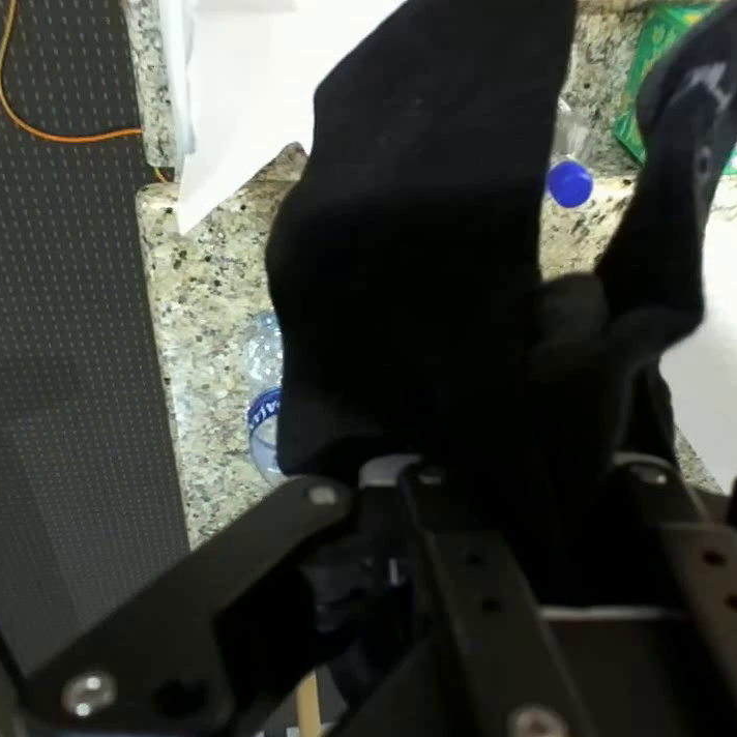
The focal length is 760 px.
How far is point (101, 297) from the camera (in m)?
1.760
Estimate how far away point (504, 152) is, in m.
0.136
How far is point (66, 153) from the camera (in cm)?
152.8
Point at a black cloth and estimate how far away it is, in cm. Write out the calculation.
Pixel: (467, 363)
Edges: (290, 192), (702, 309)
Size in pixels = √((702 - 290)² + (309 - 192)²) = 428 px
Real size ≈ 8.0 cm
Depth = focal length · real size / size in pixels = 760 · 8.0 / 428 = 14.2 cm
